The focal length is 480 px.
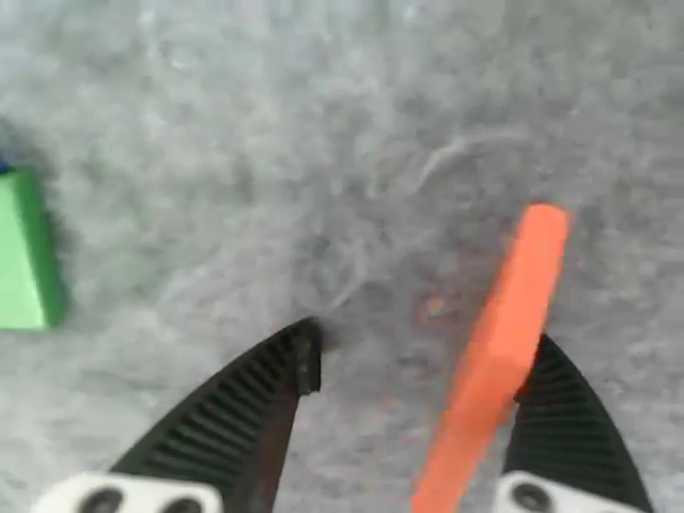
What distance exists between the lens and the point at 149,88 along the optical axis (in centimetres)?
9.9

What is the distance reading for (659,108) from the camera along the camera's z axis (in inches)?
3.86

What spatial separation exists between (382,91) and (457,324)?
0.188 ft

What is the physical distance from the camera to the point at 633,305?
4.56 inches

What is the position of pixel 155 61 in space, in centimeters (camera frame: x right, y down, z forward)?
(-3.9, -3.9, 9.7)

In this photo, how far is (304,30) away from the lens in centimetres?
9.3

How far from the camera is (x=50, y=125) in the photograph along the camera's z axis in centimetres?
10.2

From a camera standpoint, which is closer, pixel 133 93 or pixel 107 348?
pixel 133 93

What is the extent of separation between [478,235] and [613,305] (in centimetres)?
3.8

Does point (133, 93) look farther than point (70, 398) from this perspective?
No

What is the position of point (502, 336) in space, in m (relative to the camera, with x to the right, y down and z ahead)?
(0.030, 0.016, 0.097)

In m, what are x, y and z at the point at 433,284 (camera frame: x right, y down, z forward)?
(0.019, 0.007, 0.113)

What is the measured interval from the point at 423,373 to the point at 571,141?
6.4 cm

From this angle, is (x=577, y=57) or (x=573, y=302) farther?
(x=573, y=302)

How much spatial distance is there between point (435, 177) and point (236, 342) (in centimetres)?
6.3

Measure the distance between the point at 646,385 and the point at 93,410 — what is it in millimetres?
145

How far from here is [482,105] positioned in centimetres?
9.8

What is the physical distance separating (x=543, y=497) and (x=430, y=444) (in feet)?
0.200

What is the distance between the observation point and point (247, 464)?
3.20 inches

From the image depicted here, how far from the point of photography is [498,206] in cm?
10.6

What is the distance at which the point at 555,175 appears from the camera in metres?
0.103
